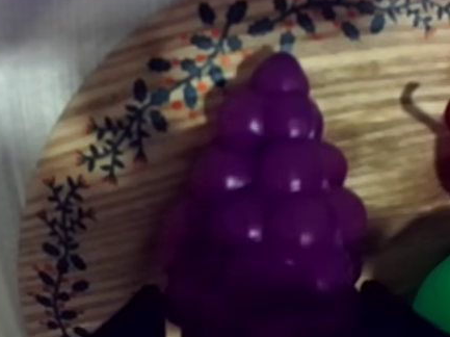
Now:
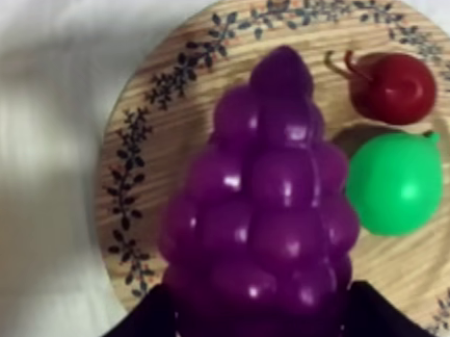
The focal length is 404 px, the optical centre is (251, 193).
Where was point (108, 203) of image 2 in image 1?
[40, 314]
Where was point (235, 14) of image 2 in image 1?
[243, 4]
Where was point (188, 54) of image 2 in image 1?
[152, 82]
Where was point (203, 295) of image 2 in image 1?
on the gripper
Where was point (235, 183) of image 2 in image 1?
moved
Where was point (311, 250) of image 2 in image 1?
on the gripper
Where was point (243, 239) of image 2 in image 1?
moved
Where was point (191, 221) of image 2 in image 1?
moved
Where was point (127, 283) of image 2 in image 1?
out of view
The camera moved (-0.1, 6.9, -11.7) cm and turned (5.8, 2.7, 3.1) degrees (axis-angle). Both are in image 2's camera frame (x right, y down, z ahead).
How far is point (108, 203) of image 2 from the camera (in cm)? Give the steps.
Match in image 1: (40, 314)
Lens distortion: too large to triangulate
Depth by eye ≈ 26.3 cm
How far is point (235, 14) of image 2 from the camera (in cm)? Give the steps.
Match in image 1: (243, 4)
Lens distortion: too large to triangulate
Depth by eye ≈ 25.5 cm
